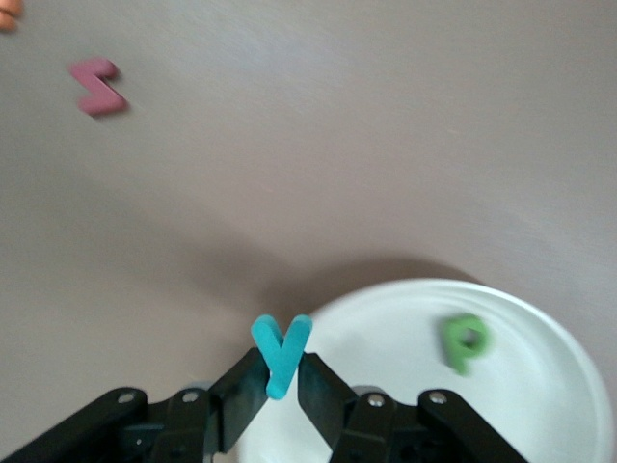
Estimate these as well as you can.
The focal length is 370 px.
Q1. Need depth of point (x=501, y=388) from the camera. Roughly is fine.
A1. 22 centimeters.

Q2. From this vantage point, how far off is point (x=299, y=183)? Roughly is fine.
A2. 20 centimeters.

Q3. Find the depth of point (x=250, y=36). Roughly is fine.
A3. 19 centimeters.

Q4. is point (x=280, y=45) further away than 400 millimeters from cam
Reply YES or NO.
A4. NO.

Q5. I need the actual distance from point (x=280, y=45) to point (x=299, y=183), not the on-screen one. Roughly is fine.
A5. 7 centimeters.

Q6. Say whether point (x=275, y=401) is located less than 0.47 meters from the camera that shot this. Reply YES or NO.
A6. YES.

